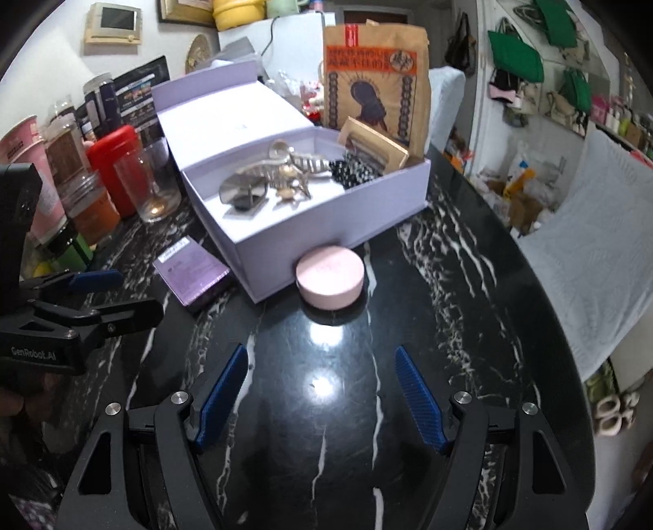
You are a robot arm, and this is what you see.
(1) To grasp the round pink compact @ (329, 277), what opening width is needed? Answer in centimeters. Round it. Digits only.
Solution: 5
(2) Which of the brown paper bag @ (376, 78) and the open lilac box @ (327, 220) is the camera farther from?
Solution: brown paper bag
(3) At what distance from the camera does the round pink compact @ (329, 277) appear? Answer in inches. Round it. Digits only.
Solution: 7
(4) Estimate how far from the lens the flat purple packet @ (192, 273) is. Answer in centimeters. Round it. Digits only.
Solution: 20
